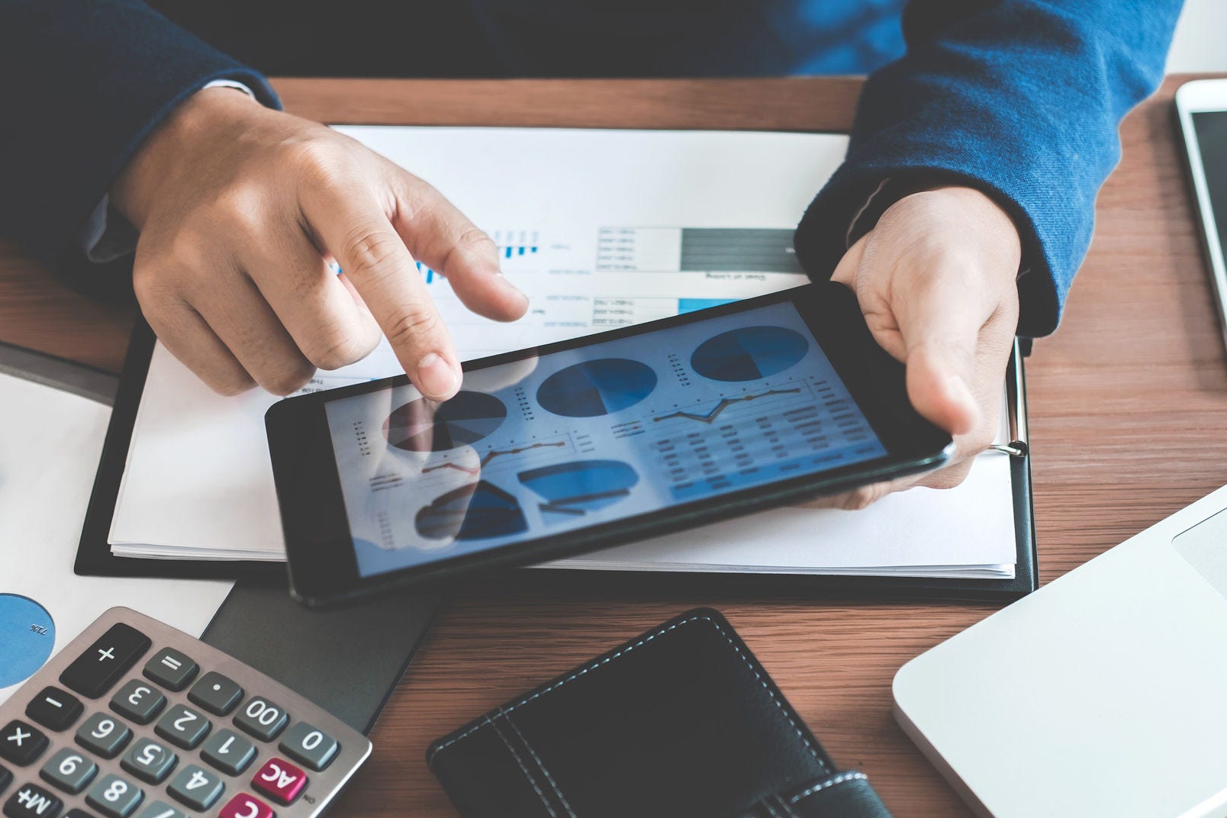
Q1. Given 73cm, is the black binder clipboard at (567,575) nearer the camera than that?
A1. Yes.

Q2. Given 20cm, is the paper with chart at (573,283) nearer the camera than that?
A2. No.

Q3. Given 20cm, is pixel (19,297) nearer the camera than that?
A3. No.

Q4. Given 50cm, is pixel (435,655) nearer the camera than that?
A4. Yes.

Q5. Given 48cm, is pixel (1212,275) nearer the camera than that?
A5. Yes.

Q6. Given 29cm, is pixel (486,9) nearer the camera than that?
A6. No.

